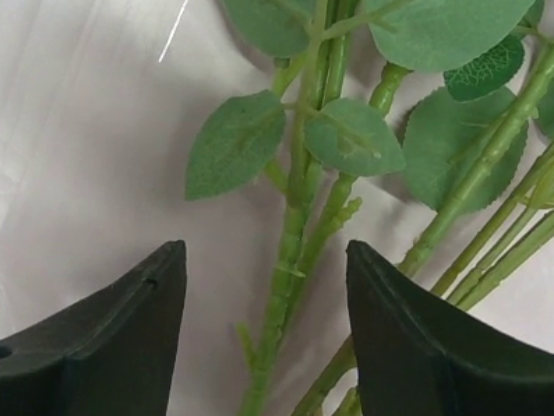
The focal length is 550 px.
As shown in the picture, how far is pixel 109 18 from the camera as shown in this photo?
5.78 inches

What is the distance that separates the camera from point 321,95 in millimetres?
132

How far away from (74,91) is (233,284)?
70mm

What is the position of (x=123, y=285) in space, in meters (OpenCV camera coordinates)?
(-0.030, 0.015, 0.108)

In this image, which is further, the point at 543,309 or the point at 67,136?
the point at 543,309

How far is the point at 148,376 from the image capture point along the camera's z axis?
0.343ft

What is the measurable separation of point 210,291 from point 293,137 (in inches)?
2.13

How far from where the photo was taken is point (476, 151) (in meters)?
0.153

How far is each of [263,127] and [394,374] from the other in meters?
0.063

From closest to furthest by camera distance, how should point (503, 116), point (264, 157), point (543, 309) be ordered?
point (264, 157) → point (503, 116) → point (543, 309)

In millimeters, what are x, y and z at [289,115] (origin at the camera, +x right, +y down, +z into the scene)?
(3, -22, 132)

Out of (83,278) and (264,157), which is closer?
(264,157)

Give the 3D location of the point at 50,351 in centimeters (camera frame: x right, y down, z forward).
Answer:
(-3.2, 2.0, 7.7)

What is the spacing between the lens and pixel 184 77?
0.152 meters

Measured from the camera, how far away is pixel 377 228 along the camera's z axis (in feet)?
0.534

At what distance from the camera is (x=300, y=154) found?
0.134 m

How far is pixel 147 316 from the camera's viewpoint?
10.2 cm

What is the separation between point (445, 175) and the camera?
157mm

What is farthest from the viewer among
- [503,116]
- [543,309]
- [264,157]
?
[543,309]

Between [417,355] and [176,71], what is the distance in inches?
4.15

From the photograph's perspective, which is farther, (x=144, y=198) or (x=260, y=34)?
(x=144, y=198)

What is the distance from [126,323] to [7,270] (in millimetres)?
81
